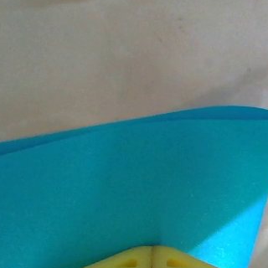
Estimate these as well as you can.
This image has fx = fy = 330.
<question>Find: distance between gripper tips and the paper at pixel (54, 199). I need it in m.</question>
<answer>0.039 m</answer>
